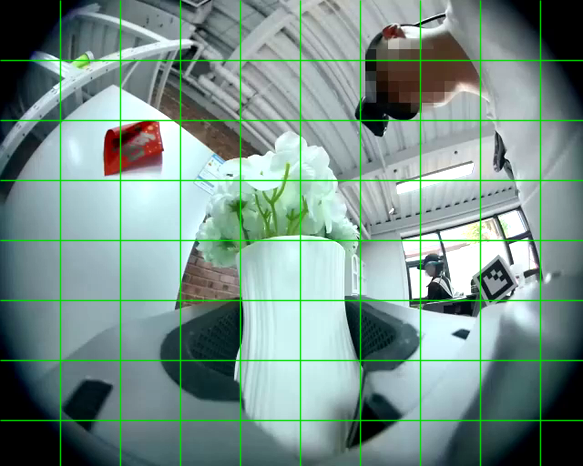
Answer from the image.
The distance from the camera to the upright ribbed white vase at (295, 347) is 5 cm.
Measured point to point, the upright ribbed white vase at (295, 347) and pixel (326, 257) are 5 cm apart.
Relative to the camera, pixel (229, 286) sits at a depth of 90 cm.
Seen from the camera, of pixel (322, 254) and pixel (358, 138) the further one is pixel (358, 138).
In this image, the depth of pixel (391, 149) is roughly 148 cm.
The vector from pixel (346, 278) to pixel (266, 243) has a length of 221 cm.
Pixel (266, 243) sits 7 cm from the camera.
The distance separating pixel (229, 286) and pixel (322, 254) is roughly 103 cm.
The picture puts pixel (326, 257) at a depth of 7 cm.
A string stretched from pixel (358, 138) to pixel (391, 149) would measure 52 cm.
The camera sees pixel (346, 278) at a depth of 198 cm.
